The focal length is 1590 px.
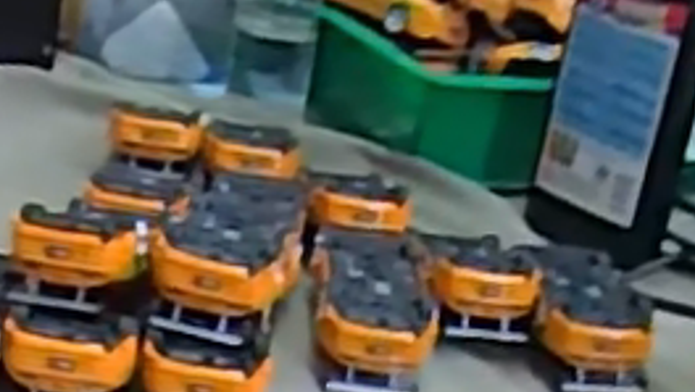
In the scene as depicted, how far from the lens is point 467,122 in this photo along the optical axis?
0.982 metres

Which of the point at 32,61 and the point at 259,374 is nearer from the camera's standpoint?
the point at 259,374

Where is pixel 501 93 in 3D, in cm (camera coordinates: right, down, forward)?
(9.1, -6.0, 95.1)

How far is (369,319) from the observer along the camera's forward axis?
718mm

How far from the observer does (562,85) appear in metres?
0.915

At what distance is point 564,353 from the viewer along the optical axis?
747 mm

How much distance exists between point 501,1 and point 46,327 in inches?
18.82

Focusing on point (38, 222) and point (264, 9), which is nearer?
point (38, 222)

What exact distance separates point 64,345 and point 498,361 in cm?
22.9

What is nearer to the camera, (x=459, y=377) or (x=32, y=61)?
(x=459, y=377)

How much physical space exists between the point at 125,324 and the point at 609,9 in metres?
0.358

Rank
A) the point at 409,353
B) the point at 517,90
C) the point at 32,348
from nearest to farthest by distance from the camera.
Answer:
the point at 32,348
the point at 409,353
the point at 517,90

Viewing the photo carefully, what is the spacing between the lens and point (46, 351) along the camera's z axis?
61.2 cm

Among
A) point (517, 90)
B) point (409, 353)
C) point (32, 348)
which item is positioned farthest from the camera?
point (517, 90)

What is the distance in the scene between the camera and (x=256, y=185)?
830 millimetres

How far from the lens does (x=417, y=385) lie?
716 millimetres

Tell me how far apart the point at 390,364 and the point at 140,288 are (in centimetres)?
12.9

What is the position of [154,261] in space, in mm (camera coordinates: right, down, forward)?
(-78, 27, 640)

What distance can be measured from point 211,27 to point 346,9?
0.360 ft

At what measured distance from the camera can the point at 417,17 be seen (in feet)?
3.333

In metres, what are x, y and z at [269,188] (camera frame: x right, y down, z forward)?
(-0.040, -0.004, 0.823)

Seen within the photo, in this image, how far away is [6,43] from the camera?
1000mm
